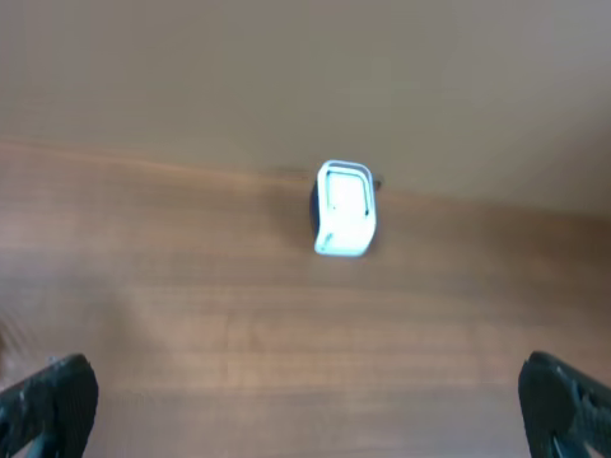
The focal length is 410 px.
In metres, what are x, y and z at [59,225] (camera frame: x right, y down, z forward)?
(-0.330, -0.004, 0.555)

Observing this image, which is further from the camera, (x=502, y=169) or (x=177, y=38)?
(x=502, y=169)

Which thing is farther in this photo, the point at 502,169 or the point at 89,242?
the point at 502,169

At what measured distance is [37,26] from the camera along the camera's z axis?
0.509 metres

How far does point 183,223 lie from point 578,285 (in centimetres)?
72.5

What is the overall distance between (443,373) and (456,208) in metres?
0.365

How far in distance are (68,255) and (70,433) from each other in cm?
51.5

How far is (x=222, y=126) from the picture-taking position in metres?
0.657

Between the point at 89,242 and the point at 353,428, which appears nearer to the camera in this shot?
the point at 353,428

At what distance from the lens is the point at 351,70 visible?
60.8cm

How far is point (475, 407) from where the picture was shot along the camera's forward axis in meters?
0.546

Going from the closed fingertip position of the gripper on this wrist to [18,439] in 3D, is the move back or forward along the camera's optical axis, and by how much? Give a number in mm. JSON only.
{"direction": "back", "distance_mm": 25}

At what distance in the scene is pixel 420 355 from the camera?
57.7 cm

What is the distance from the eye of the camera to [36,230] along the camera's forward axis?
0.542 m

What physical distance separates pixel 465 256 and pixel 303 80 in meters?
0.414

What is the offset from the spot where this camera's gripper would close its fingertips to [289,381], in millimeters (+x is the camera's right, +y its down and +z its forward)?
(-20, 152, 409)

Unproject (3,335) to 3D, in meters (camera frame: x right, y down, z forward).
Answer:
(-0.330, 0.116, 0.451)

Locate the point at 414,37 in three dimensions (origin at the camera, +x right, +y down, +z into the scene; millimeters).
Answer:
(153, -270, 578)

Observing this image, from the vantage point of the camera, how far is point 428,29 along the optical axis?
57.2 cm

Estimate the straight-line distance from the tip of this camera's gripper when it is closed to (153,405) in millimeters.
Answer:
418

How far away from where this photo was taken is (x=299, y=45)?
569 millimetres

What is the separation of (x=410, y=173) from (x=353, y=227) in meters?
0.236

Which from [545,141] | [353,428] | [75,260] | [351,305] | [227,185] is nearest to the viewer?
[353,428]

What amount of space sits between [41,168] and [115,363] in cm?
33.0

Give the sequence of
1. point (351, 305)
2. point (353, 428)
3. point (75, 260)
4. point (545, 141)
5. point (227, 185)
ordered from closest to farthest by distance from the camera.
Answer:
point (353, 428), point (75, 260), point (351, 305), point (227, 185), point (545, 141)

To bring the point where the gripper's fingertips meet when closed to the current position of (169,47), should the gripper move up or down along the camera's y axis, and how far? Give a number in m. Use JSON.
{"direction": "up", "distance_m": 0.275}

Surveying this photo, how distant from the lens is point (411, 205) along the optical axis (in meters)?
0.785
